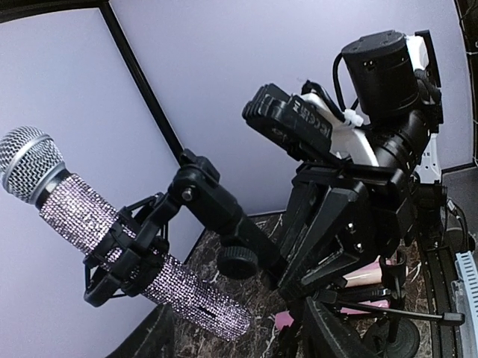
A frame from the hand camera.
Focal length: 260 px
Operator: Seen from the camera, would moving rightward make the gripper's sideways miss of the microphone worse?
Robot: yes
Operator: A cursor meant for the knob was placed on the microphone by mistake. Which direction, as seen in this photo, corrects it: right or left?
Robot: right
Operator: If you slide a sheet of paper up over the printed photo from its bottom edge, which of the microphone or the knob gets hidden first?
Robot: the knob
